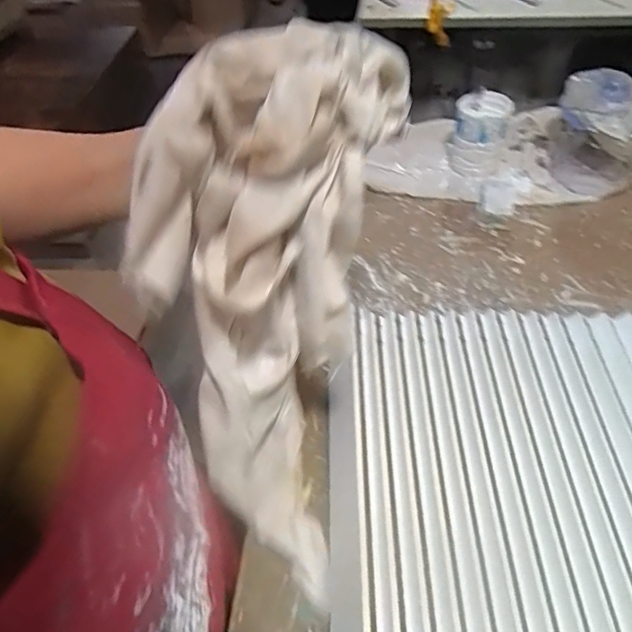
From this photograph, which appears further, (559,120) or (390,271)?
(559,120)

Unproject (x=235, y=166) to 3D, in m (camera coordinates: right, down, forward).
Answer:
(-0.042, -0.078, 0.272)

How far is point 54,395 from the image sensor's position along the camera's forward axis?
0.202 metres

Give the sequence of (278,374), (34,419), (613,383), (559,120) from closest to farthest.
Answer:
1. (34,419)
2. (278,374)
3. (613,383)
4. (559,120)

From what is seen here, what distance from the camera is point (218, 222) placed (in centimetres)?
29.0

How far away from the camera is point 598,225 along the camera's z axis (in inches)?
24.54

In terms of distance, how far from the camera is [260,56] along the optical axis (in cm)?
27.3

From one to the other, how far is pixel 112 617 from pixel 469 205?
23.19 inches

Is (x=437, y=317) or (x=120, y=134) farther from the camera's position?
(x=437, y=317)

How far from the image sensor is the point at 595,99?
632 mm

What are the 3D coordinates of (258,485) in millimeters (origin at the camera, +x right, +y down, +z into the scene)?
(-44, 130, 404)

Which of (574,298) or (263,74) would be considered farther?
(574,298)

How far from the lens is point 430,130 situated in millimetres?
796

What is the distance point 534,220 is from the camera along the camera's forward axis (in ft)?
2.103

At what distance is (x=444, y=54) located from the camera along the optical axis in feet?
4.667

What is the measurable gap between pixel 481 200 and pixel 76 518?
590 millimetres

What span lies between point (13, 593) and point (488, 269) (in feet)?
1.733

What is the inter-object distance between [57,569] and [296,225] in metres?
0.190

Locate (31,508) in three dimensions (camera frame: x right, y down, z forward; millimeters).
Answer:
(-98, 66, 180)

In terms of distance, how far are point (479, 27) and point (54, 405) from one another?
4.285 ft

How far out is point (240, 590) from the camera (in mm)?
384

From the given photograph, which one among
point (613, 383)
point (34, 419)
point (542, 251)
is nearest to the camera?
point (34, 419)

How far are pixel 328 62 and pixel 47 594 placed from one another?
0.257 meters
